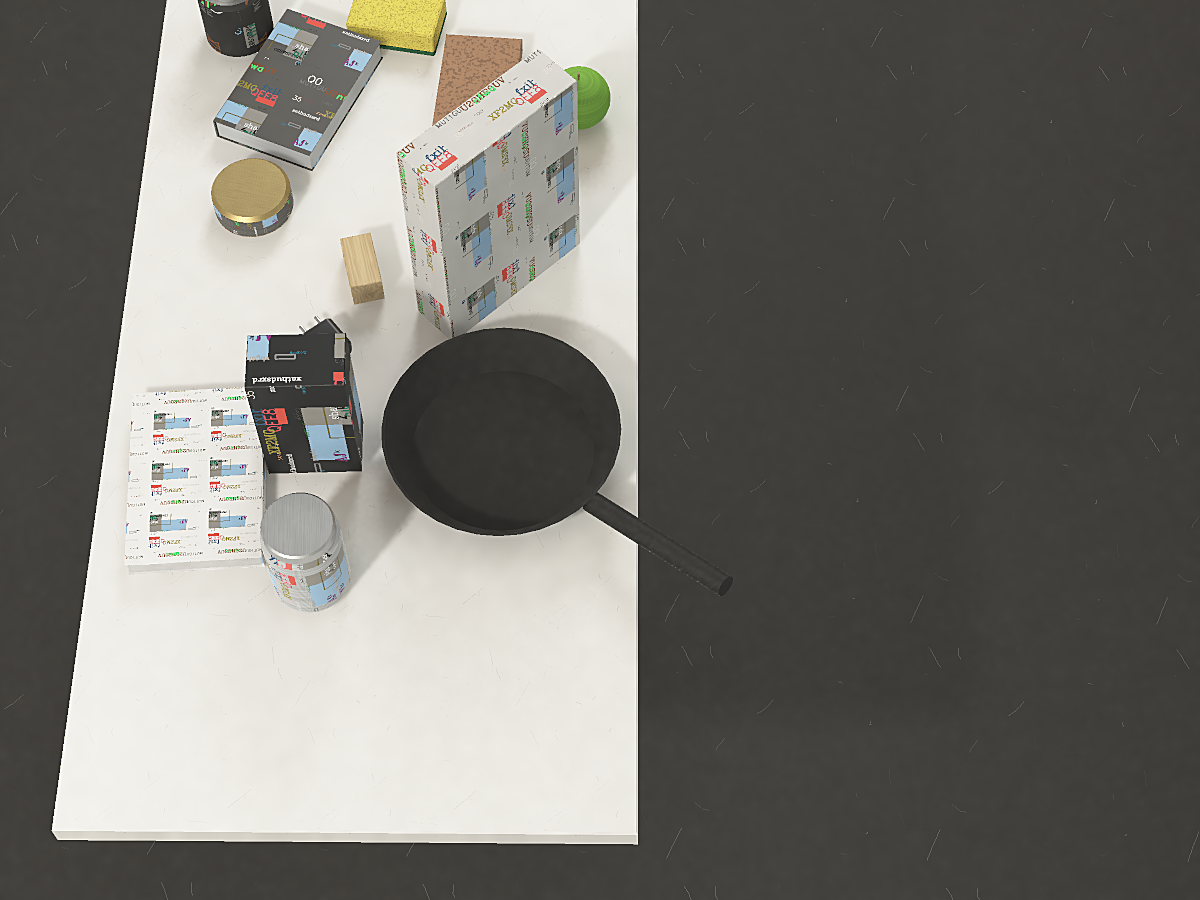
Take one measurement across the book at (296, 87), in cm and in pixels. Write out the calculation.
Actual size: about 12.6 cm
Edges: (253, 60), (344, 117)
Apparent size = sqrt((344 - 253)^2 + (117 - 60)^2) = 107 px
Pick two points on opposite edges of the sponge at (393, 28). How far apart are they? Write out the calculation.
Actual size: about 10.7 cm
Edges: (347, 28), (442, 28)
Apparent size = 442 - 347 = 95 px
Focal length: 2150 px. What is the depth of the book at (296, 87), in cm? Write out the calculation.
Distance from the camera = focal length * actual size / apparent size = 2150 * 12.6 / 107 = 253.2 cm
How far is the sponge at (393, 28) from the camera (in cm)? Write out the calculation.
Distance from the camera = focal length * actual size / apparent size = 2150 * 10.7 / 95 = 242.2 cm
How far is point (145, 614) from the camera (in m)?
2.098
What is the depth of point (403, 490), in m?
2.113
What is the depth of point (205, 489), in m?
2.141
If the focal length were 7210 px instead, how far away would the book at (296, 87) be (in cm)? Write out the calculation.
Distance from the camera = focal length * actual size / apparent size = 7210 * 12.6 / 107 = 849.0 cm
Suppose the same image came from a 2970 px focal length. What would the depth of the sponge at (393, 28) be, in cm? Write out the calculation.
Distance from the camera = focal length * actual size / apparent size = 2970 * 10.7 / 95 = 334.5 cm
